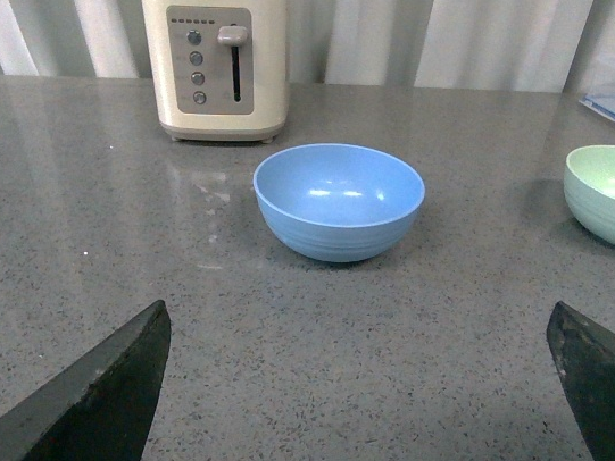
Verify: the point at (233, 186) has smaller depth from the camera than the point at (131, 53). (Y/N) Y
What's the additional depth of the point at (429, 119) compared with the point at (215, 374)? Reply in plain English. Around 0.379 metres, I think.
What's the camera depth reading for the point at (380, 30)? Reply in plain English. 0.723 metres from the camera.
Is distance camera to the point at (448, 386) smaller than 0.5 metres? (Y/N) Y
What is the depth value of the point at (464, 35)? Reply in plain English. Maybe 0.728 metres.
